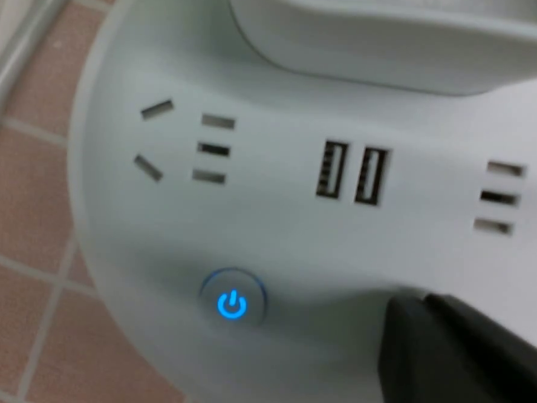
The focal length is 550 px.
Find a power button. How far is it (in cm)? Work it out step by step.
Position in the image: (232, 299)
Edges: (200, 294), (265, 298)
Apparent size = sqrt((265 - 200)^2 + (298 - 294)^2) = 65 px
Real size ≈ 1.5 cm
Depth = focal length * real size / apparent size = 550 * 1.5 / 65 = 12.7 cm
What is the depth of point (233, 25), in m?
0.12
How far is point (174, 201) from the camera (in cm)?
12.6
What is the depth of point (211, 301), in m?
0.13
